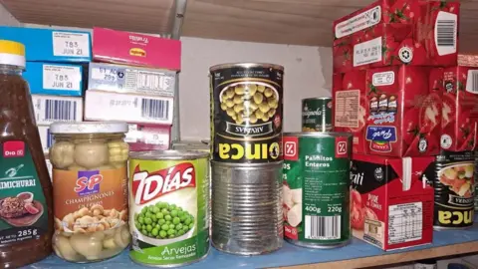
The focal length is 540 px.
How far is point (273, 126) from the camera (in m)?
0.564
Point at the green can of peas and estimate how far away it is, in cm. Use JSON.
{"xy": [169, 207], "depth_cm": 53.0}
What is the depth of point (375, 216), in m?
0.590
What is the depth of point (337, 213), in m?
0.582
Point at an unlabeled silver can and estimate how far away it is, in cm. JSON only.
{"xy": [247, 207], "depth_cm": 55.4}
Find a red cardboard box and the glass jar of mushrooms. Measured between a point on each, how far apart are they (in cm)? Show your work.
Red cardboard box: pixel (392, 200), depth ≈ 58.0 cm
Glass jar of mushrooms: pixel (90, 189), depth ≈ 52.9 cm
Offset in the image plane ≈ 31.1 cm
Depth offset = 58.0 − 52.9 = 5.1 cm
Straight-line distance = √(offset in the image plane² + depth offset²) = √(31.1² + 5.1²) = 31.5 cm
